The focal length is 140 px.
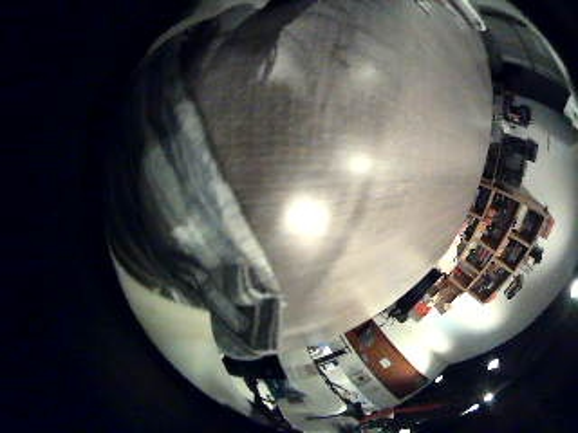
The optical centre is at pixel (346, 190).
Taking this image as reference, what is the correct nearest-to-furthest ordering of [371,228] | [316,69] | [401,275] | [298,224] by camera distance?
[316,69] < [298,224] < [371,228] < [401,275]

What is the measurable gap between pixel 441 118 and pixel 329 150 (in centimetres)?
10.7

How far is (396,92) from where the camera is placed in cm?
6.6

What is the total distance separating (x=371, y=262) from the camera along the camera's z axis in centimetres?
11.8

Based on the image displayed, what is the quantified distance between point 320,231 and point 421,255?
0.21 m

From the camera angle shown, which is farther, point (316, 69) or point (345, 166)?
point (345, 166)

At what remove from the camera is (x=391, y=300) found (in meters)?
0.24

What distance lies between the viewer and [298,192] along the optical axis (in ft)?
0.20

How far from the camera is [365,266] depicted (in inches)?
4.55

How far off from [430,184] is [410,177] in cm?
3.9

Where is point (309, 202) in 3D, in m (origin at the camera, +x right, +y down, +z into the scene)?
(-0.018, 0.006, 0.066)

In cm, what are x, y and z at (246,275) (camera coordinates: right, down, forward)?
(-6.4, 5.4, 6.4)

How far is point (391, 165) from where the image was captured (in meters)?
0.08

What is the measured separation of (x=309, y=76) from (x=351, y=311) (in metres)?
0.25

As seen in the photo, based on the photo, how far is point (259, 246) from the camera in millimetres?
60

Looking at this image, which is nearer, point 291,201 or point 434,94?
point 291,201

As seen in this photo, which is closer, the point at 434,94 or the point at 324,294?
the point at 434,94

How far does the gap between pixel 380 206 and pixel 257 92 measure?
93 millimetres

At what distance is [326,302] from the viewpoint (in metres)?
0.11

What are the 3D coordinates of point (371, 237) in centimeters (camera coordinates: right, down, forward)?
(1.9, 3.6, 10.1)

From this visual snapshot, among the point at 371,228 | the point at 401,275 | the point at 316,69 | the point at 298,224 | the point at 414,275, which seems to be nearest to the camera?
the point at 316,69

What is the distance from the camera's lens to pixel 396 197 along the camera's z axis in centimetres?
9.8

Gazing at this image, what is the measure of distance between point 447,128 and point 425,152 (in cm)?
4.5
